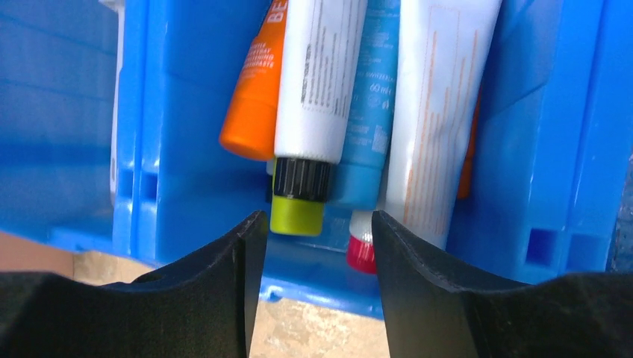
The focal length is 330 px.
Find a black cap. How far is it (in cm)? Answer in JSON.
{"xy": [301, 174], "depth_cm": 14.4}
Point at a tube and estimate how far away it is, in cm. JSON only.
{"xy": [447, 26], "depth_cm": 14.6}
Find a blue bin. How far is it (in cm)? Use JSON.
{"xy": [534, 219], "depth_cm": 9.3}
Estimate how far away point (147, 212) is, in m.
0.133
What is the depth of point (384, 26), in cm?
16.7
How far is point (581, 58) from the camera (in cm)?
8.7
